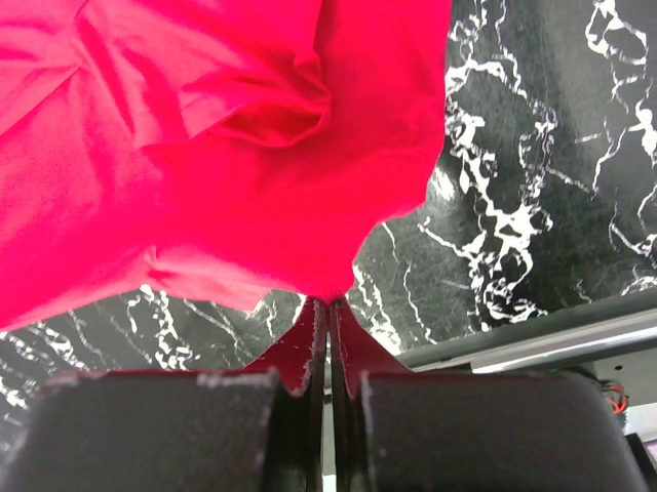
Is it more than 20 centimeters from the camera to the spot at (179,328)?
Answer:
Yep
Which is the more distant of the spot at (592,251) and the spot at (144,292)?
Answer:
spot at (144,292)
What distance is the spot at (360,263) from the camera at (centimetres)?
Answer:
33.6
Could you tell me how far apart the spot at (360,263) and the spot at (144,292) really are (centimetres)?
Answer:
21.2
